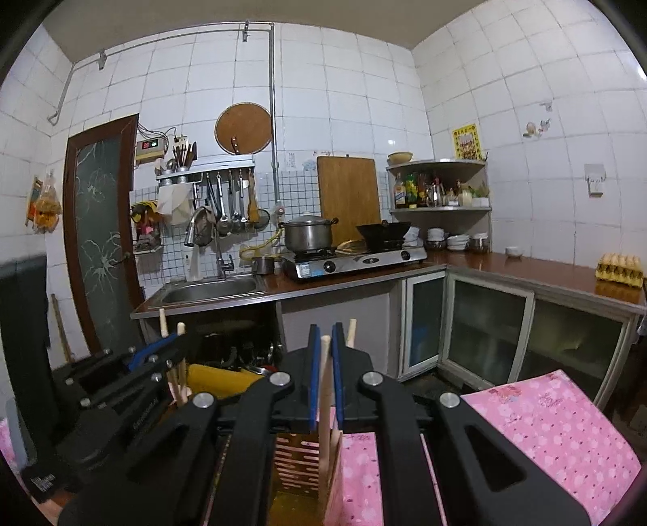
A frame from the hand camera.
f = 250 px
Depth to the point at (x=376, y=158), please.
approx. 65.8 inches
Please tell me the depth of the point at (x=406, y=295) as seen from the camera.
approx. 46.3 inches
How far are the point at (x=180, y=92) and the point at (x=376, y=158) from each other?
approx. 58.0 inches
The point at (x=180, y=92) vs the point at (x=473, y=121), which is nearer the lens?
the point at (x=180, y=92)
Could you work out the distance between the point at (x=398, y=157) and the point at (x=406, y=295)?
approx. 40.1 inches
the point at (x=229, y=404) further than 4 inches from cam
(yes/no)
no
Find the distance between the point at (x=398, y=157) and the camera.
approx. 63.2 inches
